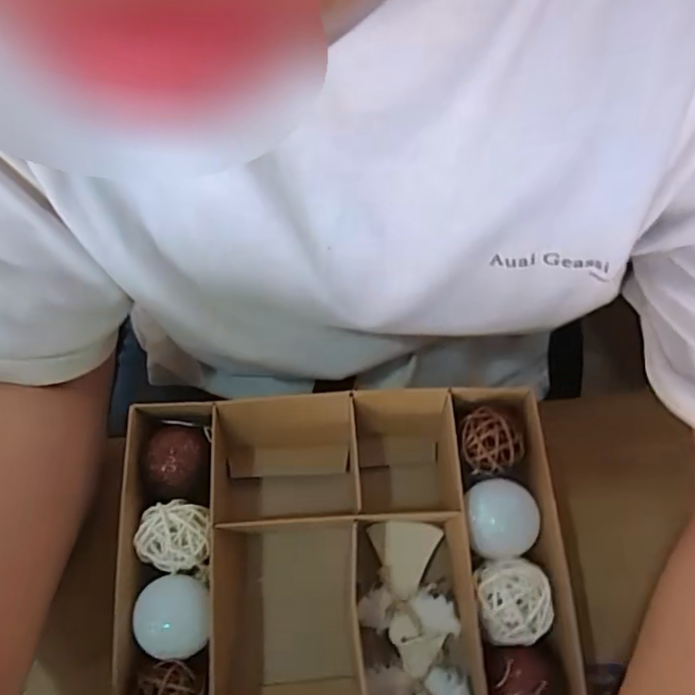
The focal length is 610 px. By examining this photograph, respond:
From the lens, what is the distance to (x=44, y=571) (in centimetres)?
25.3

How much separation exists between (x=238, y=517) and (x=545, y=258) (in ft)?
0.64

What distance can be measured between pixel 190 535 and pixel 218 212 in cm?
15.0

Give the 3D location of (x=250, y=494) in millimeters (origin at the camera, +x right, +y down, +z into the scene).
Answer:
(-53, 80, 320)

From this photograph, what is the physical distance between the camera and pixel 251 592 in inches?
11.86

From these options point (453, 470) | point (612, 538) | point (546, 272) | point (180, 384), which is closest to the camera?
point (546, 272)

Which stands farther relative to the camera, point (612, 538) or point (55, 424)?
point (612, 538)

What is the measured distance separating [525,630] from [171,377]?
0.929 feet

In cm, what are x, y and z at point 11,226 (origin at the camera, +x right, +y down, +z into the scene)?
(-14.4, -5.1, 25.4)

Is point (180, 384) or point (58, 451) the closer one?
point (58, 451)

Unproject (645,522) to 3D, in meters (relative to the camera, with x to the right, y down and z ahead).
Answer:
(0.167, 0.099, 0.347)

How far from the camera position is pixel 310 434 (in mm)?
320

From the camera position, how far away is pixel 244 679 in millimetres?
281

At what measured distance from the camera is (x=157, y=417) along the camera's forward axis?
301mm

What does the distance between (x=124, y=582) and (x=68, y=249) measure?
0.16 metres

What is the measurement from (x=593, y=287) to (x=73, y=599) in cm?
28.7

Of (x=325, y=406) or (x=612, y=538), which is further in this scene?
(x=612, y=538)

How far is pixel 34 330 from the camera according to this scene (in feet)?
0.91

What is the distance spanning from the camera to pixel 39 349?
0.926 ft

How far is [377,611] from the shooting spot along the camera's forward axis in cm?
29.3

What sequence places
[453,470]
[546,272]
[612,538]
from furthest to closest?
[612,538]
[453,470]
[546,272]

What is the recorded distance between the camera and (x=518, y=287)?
0.914 feet

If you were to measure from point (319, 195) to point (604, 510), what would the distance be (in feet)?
0.84
